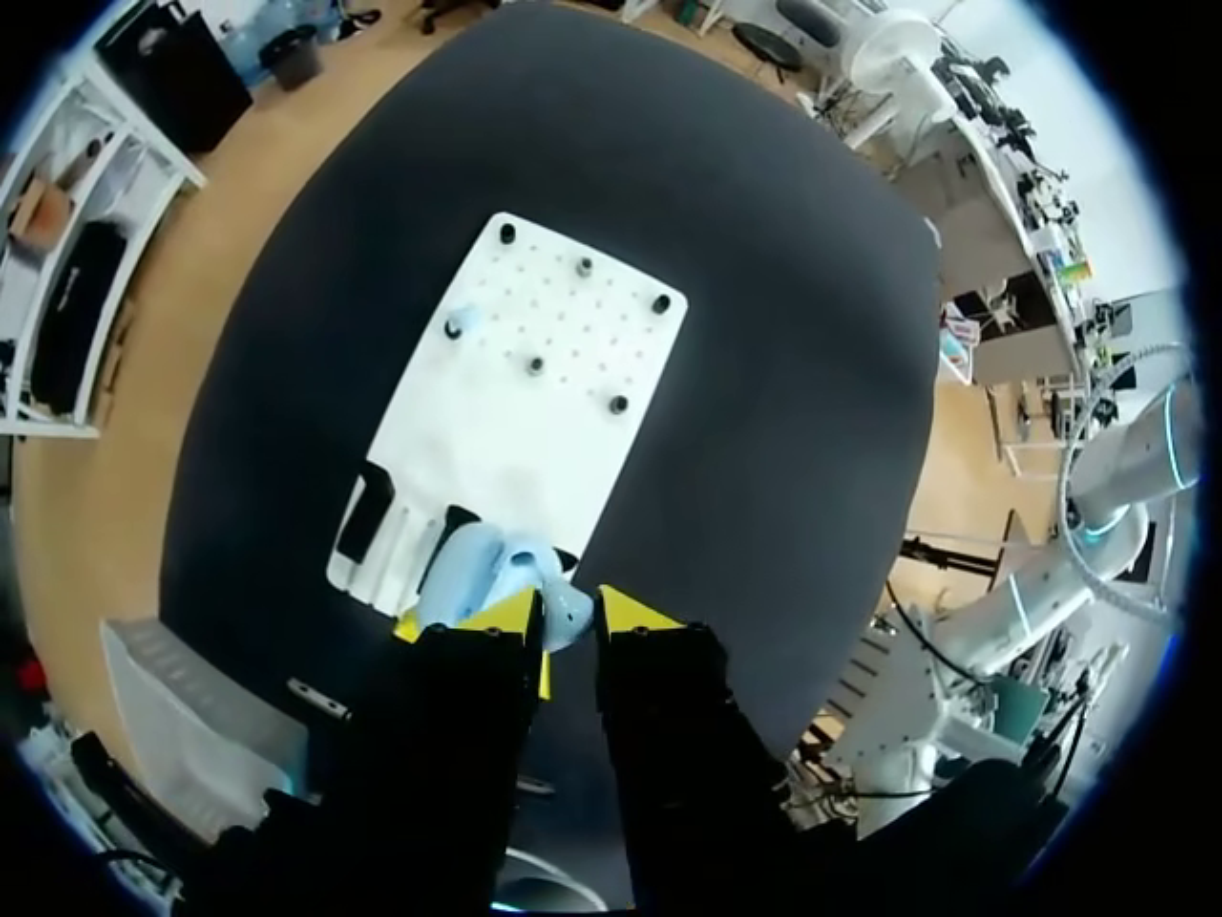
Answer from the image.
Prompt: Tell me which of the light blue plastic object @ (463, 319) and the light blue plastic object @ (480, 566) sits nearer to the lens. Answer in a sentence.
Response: Checking the light blue plastic object @ (463, 319) against the light blue plastic object @ (480, 566), the one with less depth is the light blue plastic object @ (480, 566).

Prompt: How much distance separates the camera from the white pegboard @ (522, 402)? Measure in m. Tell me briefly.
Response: The white pegboard @ (522, 402) sits 0.263 m from the camera.

